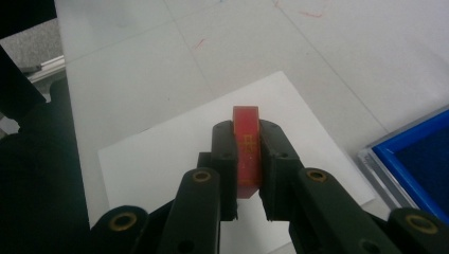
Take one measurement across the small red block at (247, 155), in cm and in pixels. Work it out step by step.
True size ≈ 4.0 cm
Endpoints: (245, 105), (249, 196)
Apparent size = √((249 − 245)² + (196 − 105)²) = 91 px
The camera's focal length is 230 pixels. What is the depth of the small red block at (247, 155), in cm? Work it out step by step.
Distance from the camera = focal length × true size ÷ apparent size = 230 × 4.0 ÷ 91 = 10.1 cm
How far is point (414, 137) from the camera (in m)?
0.131
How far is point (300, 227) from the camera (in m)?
0.071
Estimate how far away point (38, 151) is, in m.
0.229
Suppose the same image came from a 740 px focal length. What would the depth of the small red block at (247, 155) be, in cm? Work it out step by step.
Distance from the camera = focal length × true size ÷ apparent size = 740 × 4.0 ÷ 91 = 32.5 cm
